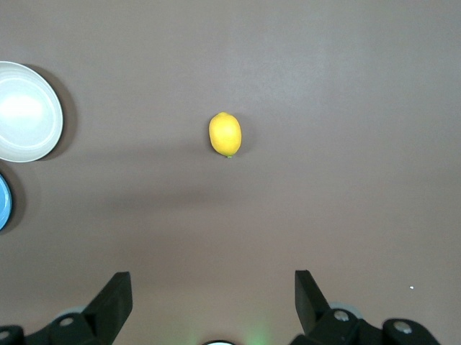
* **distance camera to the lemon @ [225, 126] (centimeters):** 53
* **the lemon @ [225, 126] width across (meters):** 0.06
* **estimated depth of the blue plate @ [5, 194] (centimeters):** 58
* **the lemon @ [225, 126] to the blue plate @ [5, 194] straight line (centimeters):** 49
